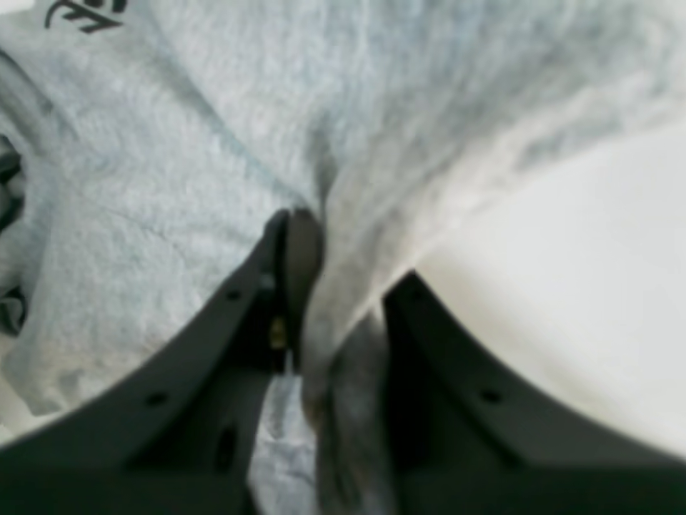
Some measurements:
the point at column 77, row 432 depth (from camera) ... 5.0 cm
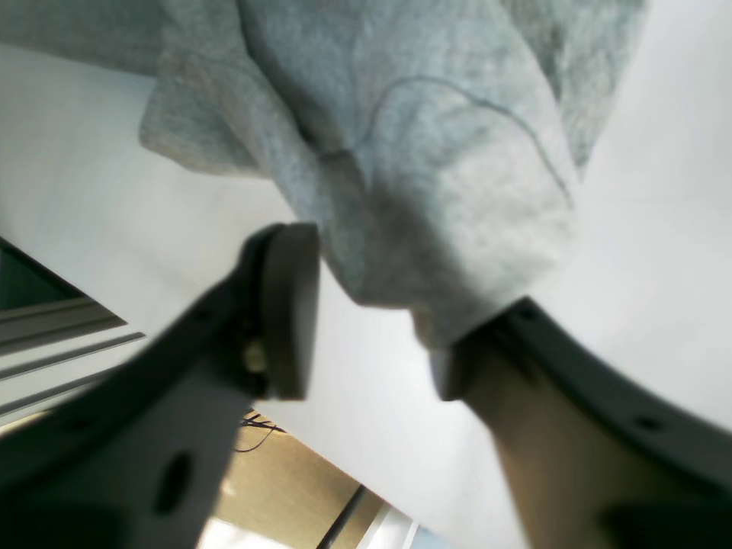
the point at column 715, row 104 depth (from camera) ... 13.6 cm
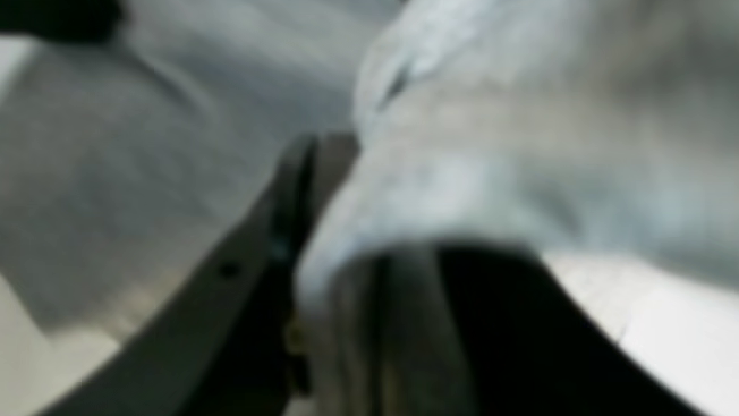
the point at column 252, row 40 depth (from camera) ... 24.4 cm
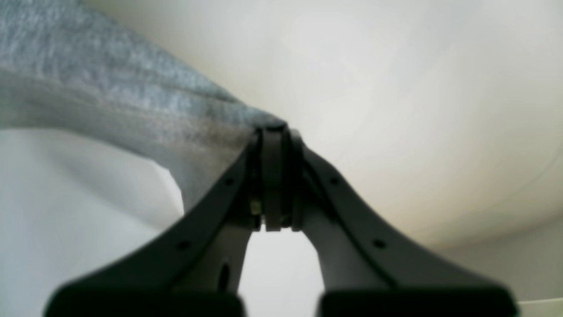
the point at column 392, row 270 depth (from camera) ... 5.0 cm
